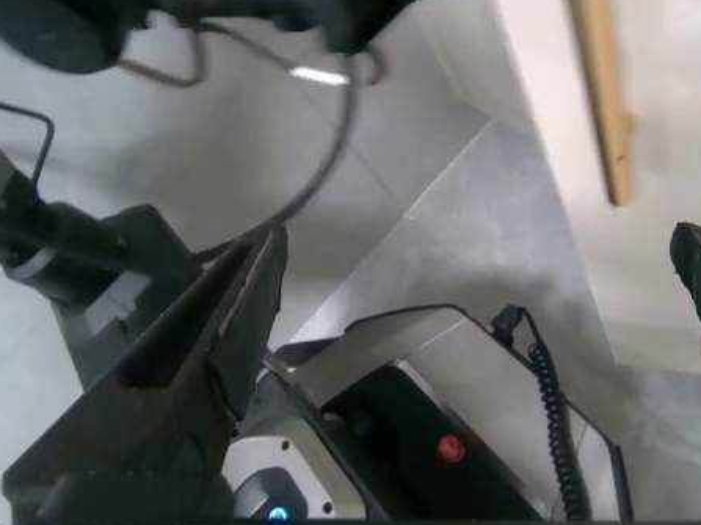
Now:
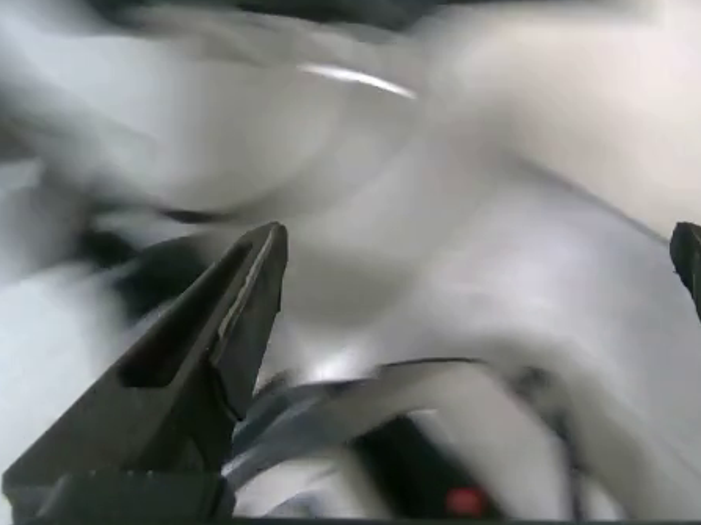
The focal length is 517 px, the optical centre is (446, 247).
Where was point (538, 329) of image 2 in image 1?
[519, 264]
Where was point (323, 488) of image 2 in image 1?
[292, 463]
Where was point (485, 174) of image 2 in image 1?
[447, 106]
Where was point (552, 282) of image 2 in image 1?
[530, 213]
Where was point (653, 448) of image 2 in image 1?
[640, 374]
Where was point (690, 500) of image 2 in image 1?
[679, 421]
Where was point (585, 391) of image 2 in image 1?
[570, 322]
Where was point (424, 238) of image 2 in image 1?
[391, 184]
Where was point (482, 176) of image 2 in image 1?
[444, 109]
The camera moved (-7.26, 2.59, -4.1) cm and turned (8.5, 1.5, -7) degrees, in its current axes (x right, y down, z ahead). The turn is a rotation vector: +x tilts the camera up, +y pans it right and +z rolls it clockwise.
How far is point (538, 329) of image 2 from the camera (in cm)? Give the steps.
Match in image 1: (519, 264)
Lens distortion: small
With the camera's turn undone = (519, 264) rotated by (-8.5, -1.5, 7) degrees = (499, 350)
Disparity in x = 499 − 538 = -39 px
Pixels from centre = 499 − 446 = 53 px
Depth = (focal length × move right − pixels from centre × move ahead) / disparity = (517 × (-7.26) − 53 × (-4.1)) / (-39) = (-3753.42 − (-217.3)) / (-39) = -3536.12 / (-39) = 90.7 cm
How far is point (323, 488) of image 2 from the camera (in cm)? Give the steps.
Match in image 1: (292, 463)
Lens distortion: small
With the camera's turn undone = (292, 463) rotated by (-8.5, -1.5, 7) degrees = (232, 538)
Disparity in x = 232 − 323 = -91 px
Pixels from centre = 232 − 446 = -214 px
Depth = (focal length × move right − pixels from centre × move ahead) / disparity = (517 × (-7.26) − (-214) × (-4.1)) / (-91) = (-3753.42 − 877.4) / (-91) = -4630.82 / (-91) = 50.9 cm
